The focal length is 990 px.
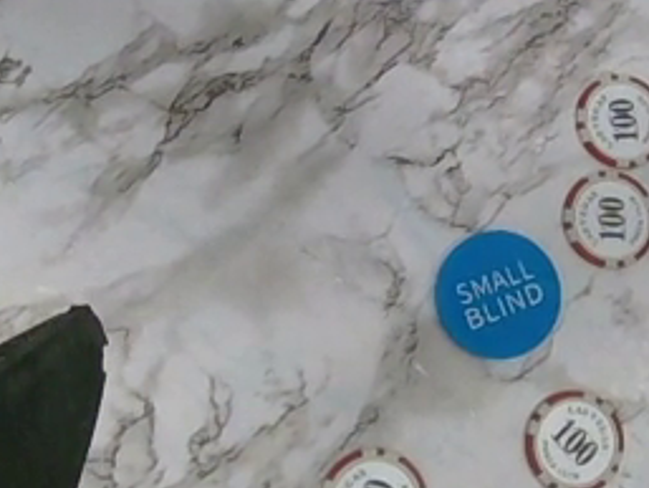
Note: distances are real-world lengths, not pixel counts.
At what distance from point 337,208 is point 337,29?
0.073 meters

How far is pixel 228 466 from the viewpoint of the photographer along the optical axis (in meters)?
0.366

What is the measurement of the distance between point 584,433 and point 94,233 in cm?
20.1

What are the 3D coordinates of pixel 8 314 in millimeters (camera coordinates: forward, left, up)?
(366, 111, -25)

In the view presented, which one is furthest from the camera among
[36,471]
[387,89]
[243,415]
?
[387,89]

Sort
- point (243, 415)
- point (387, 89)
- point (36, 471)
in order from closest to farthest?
1. point (36, 471)
2. point (243, 415)
3. point (387, 89)

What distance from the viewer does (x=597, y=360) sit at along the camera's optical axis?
1.273ft

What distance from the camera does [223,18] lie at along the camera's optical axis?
39.0cm

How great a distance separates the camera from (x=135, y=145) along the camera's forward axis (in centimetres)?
37.9

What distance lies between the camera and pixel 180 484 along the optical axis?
364mm

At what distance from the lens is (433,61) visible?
1.303 ft

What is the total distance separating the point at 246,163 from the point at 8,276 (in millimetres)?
94

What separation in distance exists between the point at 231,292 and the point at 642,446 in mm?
173

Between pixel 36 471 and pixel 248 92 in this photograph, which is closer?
pixel 36 471

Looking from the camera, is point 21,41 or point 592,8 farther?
point 592,8

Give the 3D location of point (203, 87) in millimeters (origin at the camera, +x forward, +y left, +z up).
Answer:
(385, 46, 60)

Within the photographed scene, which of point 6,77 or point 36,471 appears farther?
point 6,77

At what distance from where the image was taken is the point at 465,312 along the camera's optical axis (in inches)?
14.94

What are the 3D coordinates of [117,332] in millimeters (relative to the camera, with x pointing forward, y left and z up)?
(369, 74, -32)

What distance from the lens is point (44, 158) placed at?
37.5 cm

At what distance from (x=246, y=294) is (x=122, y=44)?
0.348 ft

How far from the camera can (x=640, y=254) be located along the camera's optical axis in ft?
1.292
